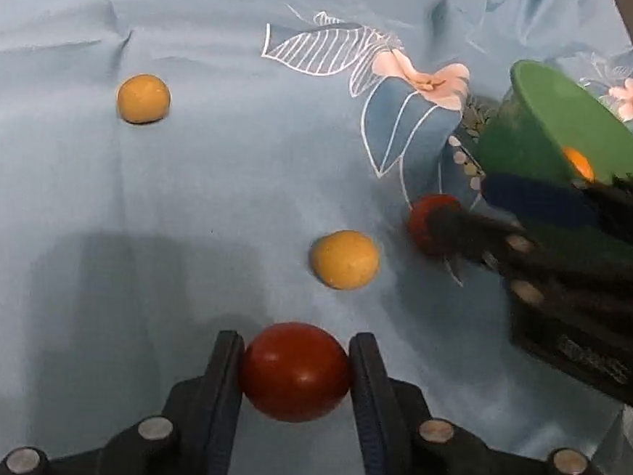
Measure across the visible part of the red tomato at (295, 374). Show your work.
Physical span ≈ 2.6 cm
Opposite edges: (295, 322), (295, 421)
Span in the image = 421 - 322 = 99 px
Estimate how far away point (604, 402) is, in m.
0.167
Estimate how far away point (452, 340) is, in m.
0.196
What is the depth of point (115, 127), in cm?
20.0
